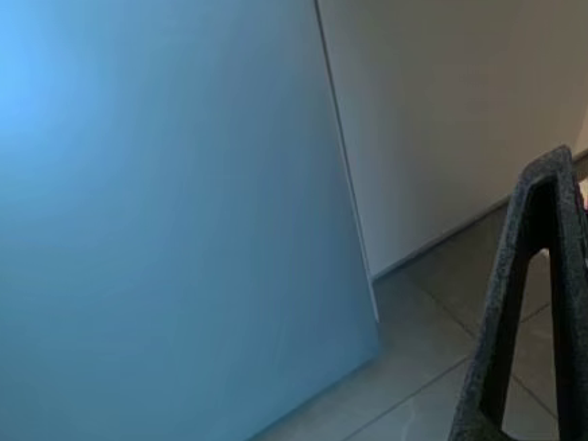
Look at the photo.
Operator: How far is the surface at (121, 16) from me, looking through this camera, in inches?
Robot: ~34.4 inches
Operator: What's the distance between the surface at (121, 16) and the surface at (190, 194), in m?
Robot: ~0.229 meters
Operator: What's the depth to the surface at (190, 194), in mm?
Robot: ~1031 millimeters
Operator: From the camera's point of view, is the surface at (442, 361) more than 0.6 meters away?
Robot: Yes
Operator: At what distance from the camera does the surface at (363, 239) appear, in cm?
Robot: ~133.2 centimeters
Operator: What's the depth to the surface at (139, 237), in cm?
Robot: ~103.1 centimeters
